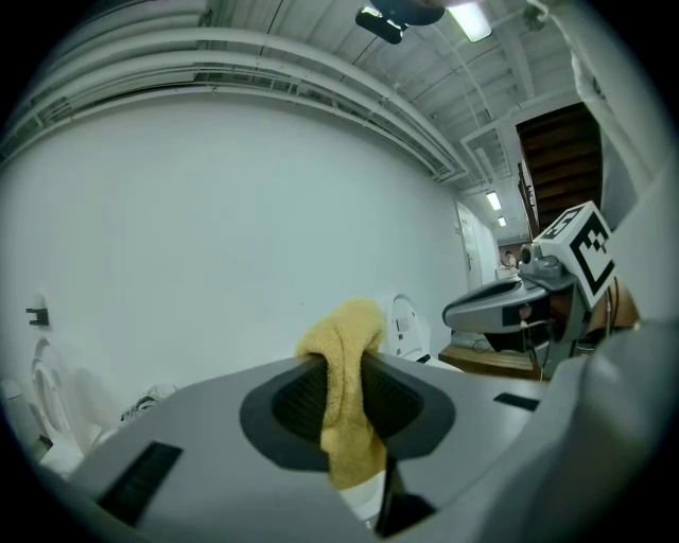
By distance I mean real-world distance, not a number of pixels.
Query: need distance the point at (x=398, y=328) to the point at (x=263, y=317)
Result: About 88.0 cm.
Query: I want to know how far the point at (x=398, y=328) is from the camera.
Result: About 107.0 cm.
Query: Depth of the point at (x=240, y=143) from the viewer?
Result: About 69.9 cm.
Query: i need the depth for the point at (x=403, y=374)
Result: About 7.0 cm.
